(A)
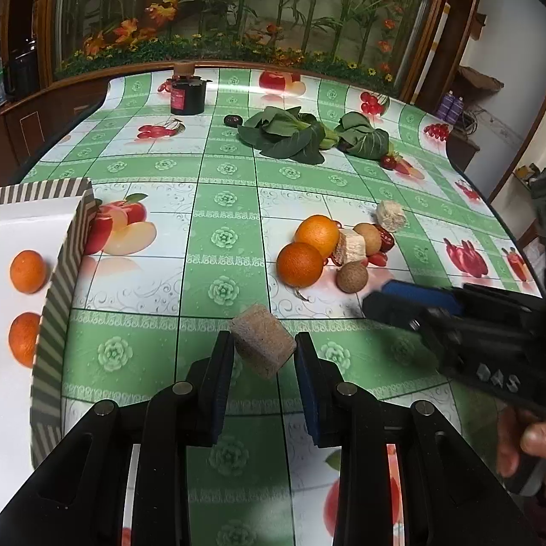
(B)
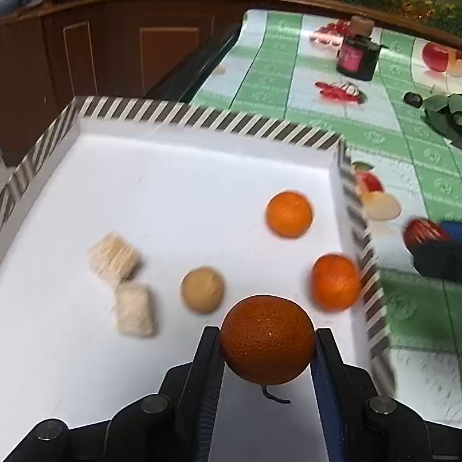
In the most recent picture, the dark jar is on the right.
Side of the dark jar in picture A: left.
